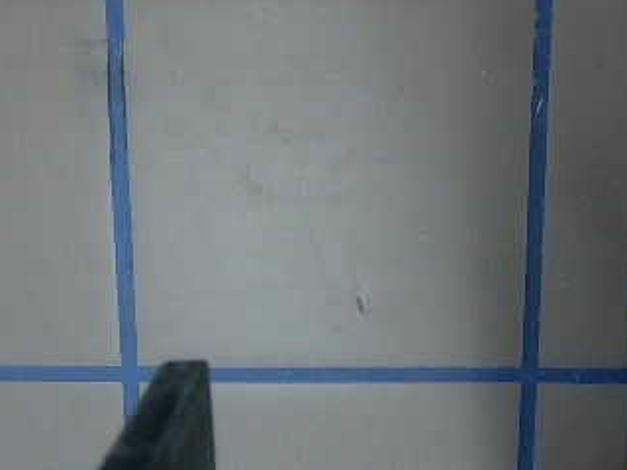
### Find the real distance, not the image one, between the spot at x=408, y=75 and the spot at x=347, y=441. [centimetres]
Approximately 22.3 centimetres.

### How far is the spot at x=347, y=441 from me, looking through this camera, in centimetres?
Somewhere near 56.5 centimetres.

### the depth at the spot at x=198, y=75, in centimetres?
The spot at x=198, y=75 sits about 51.3 centimetres away.

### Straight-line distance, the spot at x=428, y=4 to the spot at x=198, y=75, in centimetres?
The distance is about 13.3 centimetres.

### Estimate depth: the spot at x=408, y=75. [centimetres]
Close to 50.3 centimetres.

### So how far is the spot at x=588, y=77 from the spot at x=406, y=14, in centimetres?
My estimate is 10.8 centimetres.

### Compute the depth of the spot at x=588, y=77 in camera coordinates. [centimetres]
I'd say 49.4 centimetres.

